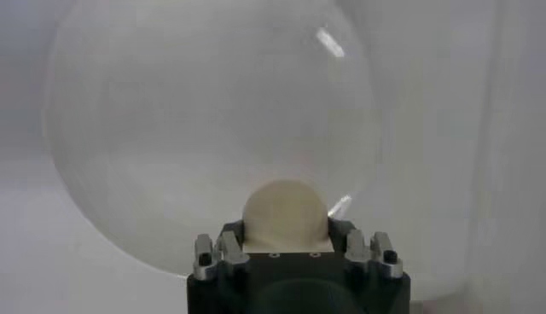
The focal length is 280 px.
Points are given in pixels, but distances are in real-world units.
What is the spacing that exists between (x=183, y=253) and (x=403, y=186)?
28.8cm

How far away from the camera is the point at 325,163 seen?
0.33m

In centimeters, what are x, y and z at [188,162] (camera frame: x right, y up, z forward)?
(-8.7, 0.0, 28.5)

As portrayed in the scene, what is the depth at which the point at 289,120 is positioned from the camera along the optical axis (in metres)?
0.31

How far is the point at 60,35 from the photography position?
0.23 meters

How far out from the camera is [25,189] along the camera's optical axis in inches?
9.79

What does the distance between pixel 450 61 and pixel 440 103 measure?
0.06 metres

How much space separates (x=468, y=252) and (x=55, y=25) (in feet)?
1.94

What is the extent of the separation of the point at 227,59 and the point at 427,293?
1.442 feet

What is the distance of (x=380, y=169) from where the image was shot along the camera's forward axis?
0.36m

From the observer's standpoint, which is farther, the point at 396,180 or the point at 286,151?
the point at 396,180

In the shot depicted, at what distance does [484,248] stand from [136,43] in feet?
1.71

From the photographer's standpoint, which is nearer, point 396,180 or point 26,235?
point 26,235

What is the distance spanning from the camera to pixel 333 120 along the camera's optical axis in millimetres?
320

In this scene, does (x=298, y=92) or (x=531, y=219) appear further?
(x=531, y=219)

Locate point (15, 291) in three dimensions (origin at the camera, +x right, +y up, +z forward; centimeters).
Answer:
(-24.0, -11.9, 25.8)

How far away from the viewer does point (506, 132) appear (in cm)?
38.7

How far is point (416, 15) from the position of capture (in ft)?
1.13

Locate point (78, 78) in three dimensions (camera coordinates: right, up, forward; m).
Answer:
(-0.169, 0.072, 0.239)

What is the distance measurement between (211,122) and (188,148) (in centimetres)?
3.5

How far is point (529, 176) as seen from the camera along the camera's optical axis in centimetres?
36.7
